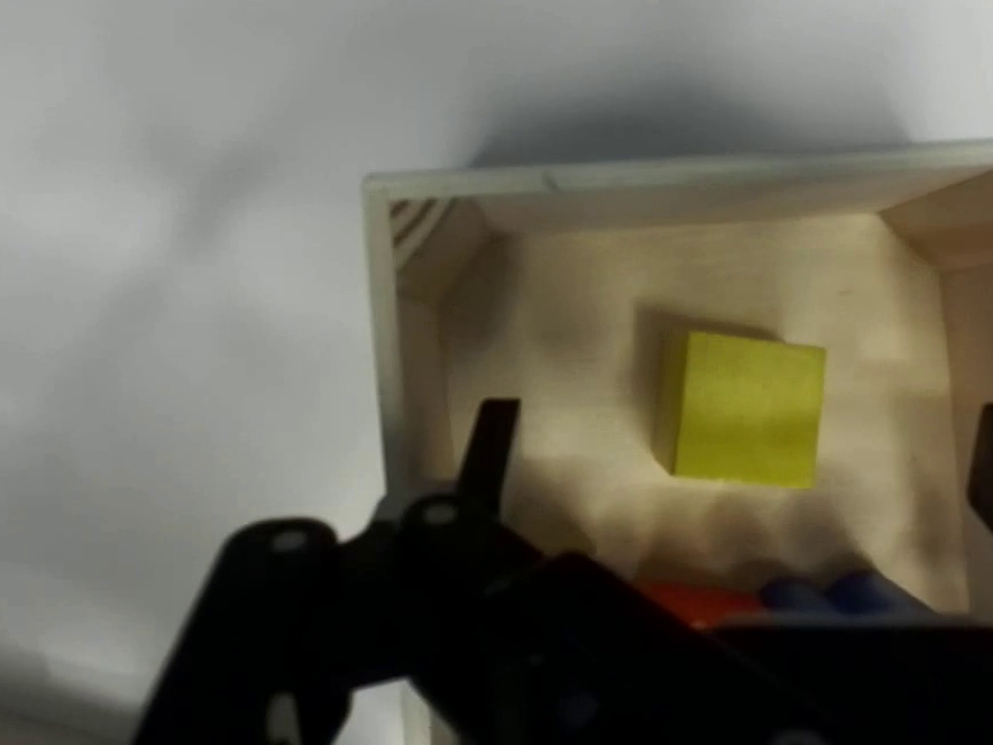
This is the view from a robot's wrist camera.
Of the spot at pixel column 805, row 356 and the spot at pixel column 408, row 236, the spot at pixel column 805, row 356 is lower.
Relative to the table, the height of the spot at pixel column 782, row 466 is 1.3 inches.
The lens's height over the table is 8.0 inches.
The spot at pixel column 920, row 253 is 0.0 inches above the table.
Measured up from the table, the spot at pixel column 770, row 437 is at 1.2 inches.
